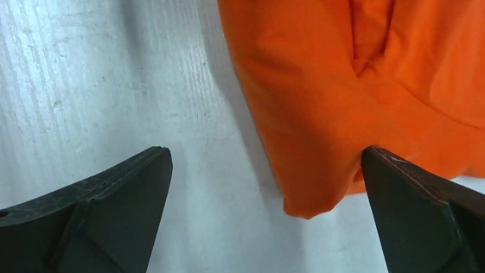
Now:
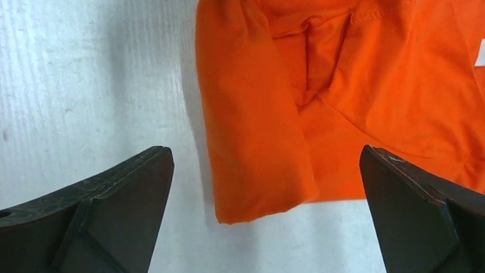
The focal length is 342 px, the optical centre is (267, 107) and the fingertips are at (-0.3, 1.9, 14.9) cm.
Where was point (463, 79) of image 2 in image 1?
out of view
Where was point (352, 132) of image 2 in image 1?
[413, 106]
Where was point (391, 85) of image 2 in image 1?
[456, 45]
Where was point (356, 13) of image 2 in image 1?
out of view
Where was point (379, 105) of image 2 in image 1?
[443, 71]
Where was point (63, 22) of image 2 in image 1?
out of view
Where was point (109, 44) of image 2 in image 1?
[100, 18]
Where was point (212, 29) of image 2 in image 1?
out of view
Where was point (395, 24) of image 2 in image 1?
out of view
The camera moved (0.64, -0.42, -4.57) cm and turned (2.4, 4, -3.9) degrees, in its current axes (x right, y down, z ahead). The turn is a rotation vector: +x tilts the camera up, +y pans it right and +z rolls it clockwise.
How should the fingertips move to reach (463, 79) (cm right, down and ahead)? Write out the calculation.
In image 1: out of view, so can't triangulate
Depth by eye ~ 31.4 cm
Right of the camera ~ 18.3 cm
Down from the camera ~ -2.6 cm
Offset = (right, down, depth) - fingertips = (18.3, -2.6, 31.4) - (-0.3, 1.9, 14.9) = (18.6, -4.5, 16.5) cm
Between the fingers? no
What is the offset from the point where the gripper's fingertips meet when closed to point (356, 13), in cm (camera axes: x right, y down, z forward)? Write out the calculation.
In image 1: out of view, so can't triangulate
Depth by eye ~ 26.0 cm
Right of the camera = (x - centre x) * depth / focal length = (356 - 267) * 26.0 / 342 = 6.8 cm
Down from the camera = (y - centre y) * depth / focal length = (13 - 107) * 26.0 / 342 = -7.1 cm
Offset = (right, down, depth) - fingertips = (6.8, -7.1, 26.0) - (-0.3, 1.9, 14.9) = (7.1, -9.0, 11.1) cm
Between the fingers? no
